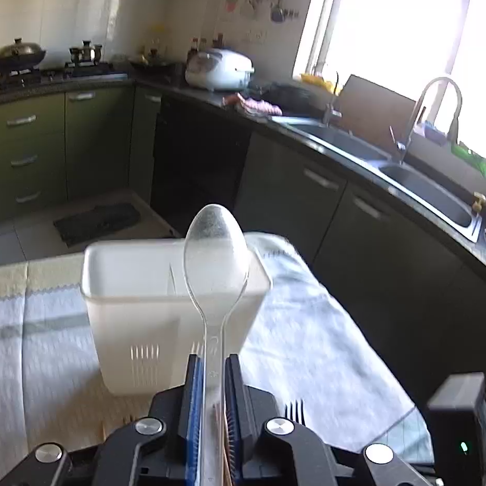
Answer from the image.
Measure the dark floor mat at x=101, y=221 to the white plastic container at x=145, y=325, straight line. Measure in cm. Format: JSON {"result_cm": 166.1}
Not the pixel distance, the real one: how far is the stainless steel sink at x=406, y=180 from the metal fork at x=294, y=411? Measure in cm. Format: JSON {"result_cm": 107.0}
